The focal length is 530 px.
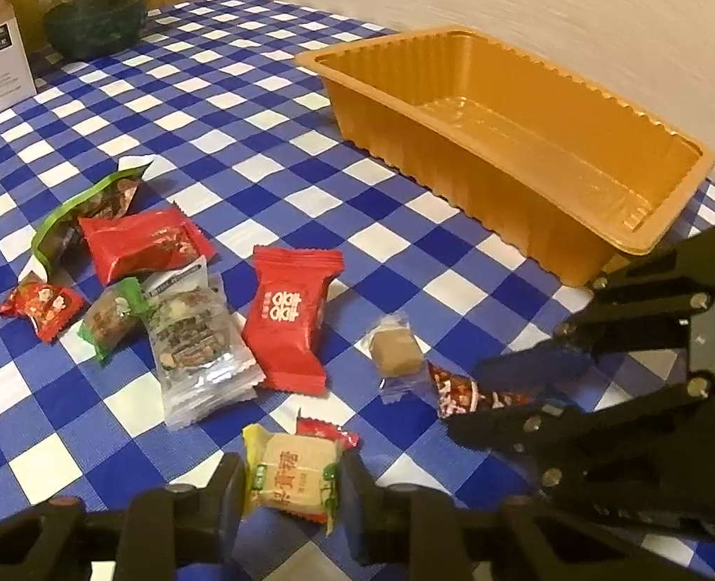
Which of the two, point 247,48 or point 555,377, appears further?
point 247,48

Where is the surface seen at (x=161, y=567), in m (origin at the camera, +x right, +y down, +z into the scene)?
(-0.028, 0.041, 0.066)

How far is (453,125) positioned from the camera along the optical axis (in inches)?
16.91

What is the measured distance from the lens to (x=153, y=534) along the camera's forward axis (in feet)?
0.247

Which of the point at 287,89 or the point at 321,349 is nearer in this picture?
the point at 321,349

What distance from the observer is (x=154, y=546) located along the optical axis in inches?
2.82

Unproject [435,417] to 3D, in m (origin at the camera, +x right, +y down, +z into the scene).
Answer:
(0.035, 0.056, 0.228)

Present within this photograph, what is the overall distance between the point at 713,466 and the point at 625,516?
0.102ft

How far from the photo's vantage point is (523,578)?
2.79 inches

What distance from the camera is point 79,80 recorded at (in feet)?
1.534

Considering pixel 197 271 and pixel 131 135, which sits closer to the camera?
pixel 197 271

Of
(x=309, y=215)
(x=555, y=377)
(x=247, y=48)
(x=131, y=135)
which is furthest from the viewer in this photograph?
(x=247, y=48)

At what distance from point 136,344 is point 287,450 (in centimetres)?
13.2

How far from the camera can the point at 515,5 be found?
1.631 feet

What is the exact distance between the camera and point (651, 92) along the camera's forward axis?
1.476ft

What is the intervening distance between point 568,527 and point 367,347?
0.579ft

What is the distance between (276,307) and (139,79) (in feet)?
1.211

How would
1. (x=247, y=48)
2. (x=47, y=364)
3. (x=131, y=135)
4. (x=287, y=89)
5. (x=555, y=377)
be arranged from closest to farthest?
1. (x=555, y=377)
2. (x=47, y=364)
3. (x=131, y=135)
4. (x=287, y=89)
5. (x=247, y=48)

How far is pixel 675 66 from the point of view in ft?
1.369

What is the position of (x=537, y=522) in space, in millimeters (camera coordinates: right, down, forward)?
(34, 41, 85)

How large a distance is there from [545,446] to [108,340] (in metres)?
0.195

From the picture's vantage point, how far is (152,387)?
0.743 ft

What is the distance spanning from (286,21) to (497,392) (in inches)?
22.68
